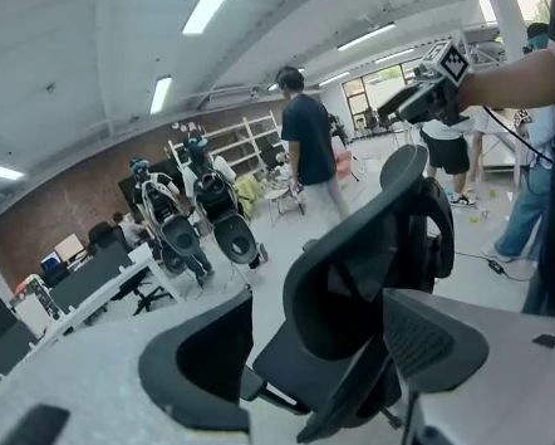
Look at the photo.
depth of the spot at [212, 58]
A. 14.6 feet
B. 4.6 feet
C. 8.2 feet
C
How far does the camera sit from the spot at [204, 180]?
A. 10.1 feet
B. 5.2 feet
B
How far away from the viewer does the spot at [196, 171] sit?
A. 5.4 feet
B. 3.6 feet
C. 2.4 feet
A
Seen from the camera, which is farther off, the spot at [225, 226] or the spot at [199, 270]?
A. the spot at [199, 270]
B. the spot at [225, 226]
A
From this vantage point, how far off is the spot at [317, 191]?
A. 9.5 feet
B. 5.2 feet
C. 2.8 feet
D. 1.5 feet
B
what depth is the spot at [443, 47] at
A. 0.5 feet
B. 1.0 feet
A
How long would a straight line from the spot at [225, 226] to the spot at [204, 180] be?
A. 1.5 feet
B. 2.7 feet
A
